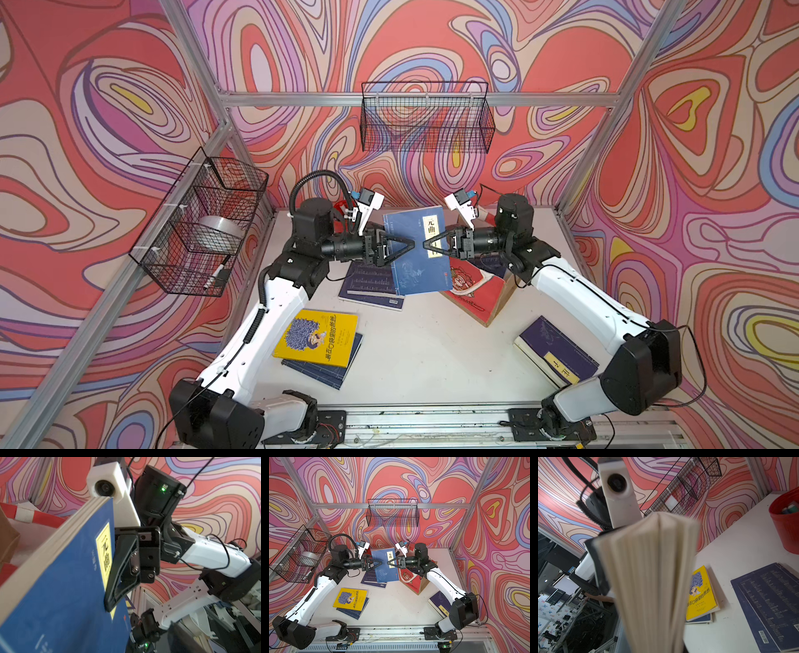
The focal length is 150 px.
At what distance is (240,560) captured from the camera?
15.59 inches

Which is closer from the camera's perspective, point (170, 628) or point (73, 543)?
point (73, 543)

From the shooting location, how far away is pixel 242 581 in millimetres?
418

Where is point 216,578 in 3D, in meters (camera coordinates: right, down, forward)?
(0.229, 0.060, 0.464)

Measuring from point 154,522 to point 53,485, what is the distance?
0.689m

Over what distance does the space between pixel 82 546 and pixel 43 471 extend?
0.824 meters

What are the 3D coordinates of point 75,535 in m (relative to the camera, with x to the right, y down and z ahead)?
(-0.031, -0.010, 0.079)

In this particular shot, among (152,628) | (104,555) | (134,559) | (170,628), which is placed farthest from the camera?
(152,628)

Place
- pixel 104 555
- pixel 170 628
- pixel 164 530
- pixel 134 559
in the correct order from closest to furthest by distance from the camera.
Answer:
pixel 170 628, pixel 104 555, pixel 134 559, pixel 164 530

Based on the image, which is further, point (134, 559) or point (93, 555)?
point (134, 559)

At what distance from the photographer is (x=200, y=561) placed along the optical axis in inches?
14.09

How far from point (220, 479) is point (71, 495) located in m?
0.650

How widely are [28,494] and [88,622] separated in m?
0.870

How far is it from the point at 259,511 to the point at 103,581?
30.15 inches

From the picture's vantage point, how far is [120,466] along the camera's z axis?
14.7cm

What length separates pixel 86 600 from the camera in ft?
0.320

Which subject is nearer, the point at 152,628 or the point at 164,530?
the point at 164,530

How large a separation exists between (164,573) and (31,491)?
83.0 centimetres

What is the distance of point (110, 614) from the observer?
0.150 m

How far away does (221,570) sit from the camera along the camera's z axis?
1.330 ft

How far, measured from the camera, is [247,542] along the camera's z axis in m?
0.728

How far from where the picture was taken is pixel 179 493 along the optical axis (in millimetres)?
254

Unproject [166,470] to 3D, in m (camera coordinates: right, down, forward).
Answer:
(0.140, -0.324, 0.632)
